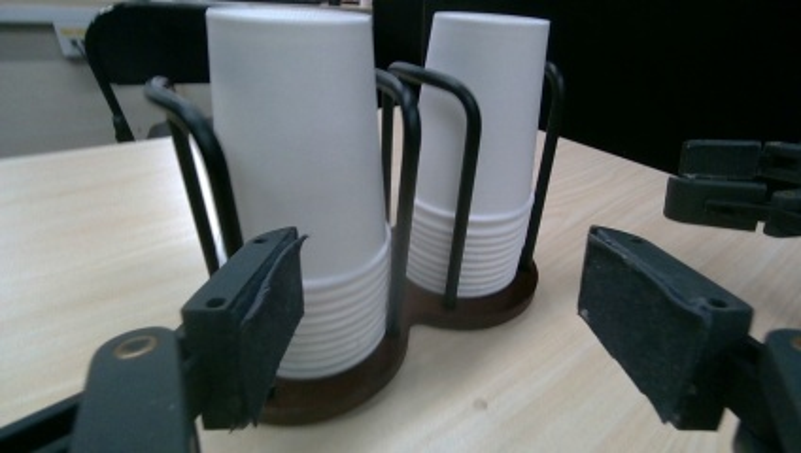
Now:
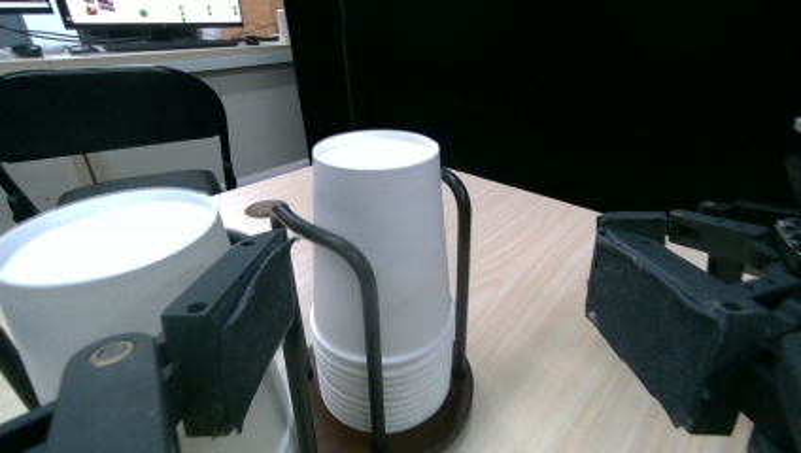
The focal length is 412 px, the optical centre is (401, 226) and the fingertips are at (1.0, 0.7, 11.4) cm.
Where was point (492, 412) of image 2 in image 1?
[552, 305]
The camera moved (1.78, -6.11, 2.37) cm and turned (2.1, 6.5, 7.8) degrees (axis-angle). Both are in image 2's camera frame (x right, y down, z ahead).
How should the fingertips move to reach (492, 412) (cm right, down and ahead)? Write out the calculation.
Same point in image 1: (552, 305)
Lens distortion: small
Without the rotation = (552, 305) rotated by (-2.1, -6.5, -7.8) degrees = (512, 300)
Disparity in y = 300 - 412 = -112 px
Pixels from centre = 300 - 226 = 74 px
Depth = (focal length × move down - pixels from centre × move ahead) / disparity = (412 × (-6.11) - 74 × 2.37) / (-112) = (-2517.32 - 175.38) / (-112) = -2692.7 / (-112) = 24.0 cm
Right of the camera = (x - centre x) × depth / focal length = (492 - 401) × 24.0 / 412 = 5.3 cm
Down from the camera = (y - centre y) × depth / focal length = (412 - 226) × 24.0 / 412 = 10.8 cm
Offset = (right, down, depth) - fingertips = (5.3, 10.8, 24.0) - (1.0, 0.7, 11.4) = (4.3, 10.1, 12.6) cm
Is that point where the fingertips would close? no
